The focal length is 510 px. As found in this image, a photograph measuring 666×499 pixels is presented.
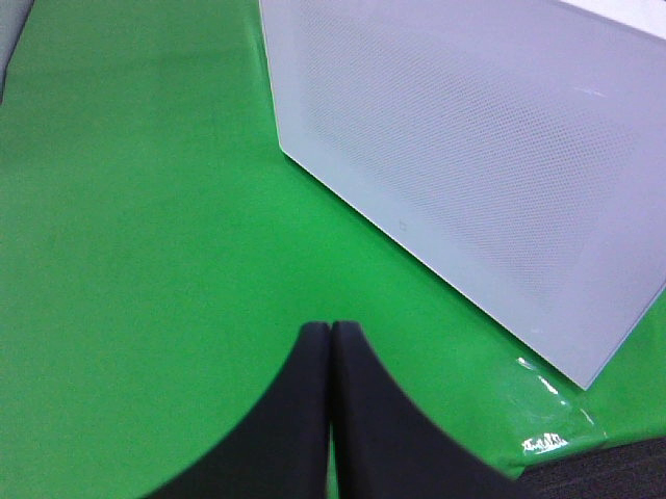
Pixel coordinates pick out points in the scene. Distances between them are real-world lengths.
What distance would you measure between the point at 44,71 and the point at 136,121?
0.19 m

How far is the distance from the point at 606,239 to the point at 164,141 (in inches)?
18.00

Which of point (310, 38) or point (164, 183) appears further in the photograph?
point (164, 183)

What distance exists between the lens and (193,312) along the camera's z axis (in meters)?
0.42

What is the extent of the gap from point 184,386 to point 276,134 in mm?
297

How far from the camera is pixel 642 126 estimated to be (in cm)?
23.0

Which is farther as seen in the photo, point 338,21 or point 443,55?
point 338,21

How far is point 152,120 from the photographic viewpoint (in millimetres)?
602

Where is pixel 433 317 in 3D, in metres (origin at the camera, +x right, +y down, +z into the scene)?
(0.081, 0.072, 0.409)

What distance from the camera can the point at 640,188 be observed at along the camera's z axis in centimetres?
24.5

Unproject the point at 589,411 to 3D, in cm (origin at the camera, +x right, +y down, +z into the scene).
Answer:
(17.7, 12.6, 35.5)

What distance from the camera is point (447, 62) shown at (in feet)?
0.99

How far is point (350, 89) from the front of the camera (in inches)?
15.50

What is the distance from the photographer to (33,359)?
402mm

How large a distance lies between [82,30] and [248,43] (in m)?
0.25

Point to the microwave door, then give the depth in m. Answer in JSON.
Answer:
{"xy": [468, 156], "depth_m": 0.327}

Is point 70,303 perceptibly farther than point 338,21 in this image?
Yes

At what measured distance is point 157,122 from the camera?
1.967ft
